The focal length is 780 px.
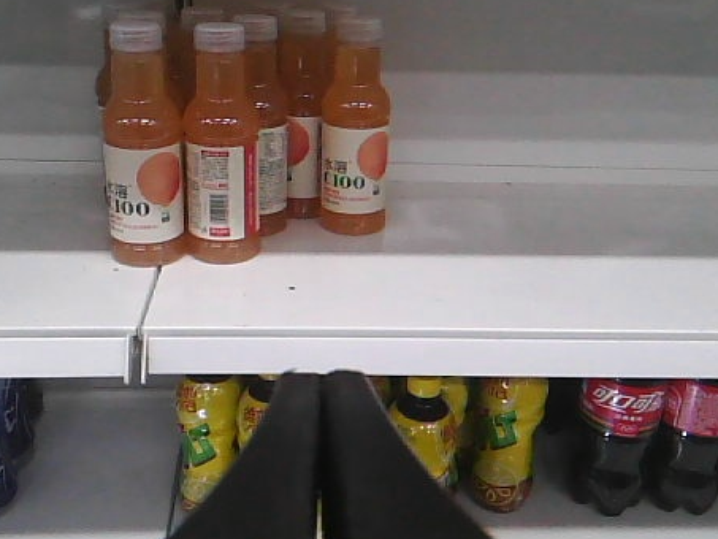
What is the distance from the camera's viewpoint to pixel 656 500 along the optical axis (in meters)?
0.870

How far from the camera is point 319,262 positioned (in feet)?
2.257

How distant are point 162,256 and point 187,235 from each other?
0.098ft

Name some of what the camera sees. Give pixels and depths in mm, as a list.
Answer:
- dark cola bottles (679, 441): 830 mm

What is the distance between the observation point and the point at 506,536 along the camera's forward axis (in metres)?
0.823

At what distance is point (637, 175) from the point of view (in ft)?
3.024

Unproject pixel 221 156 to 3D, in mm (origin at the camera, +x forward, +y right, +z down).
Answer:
(629, -112, -92)

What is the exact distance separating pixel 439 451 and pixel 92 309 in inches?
12.95

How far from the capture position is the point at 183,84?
0.641 meters

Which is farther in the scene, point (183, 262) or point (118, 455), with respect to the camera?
point (118, 455)

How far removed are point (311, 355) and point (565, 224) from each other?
0.341 m

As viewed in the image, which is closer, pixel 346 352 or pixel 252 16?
pixel 346 352

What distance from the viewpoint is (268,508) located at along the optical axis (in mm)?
80

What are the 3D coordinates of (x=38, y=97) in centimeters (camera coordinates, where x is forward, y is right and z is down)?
(82.2, -34.3, -18.4)

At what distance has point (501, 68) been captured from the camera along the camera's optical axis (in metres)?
0.863

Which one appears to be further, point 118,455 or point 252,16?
point 118,455

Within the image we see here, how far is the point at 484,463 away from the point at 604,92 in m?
0.426

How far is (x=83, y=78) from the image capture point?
32.31 inches
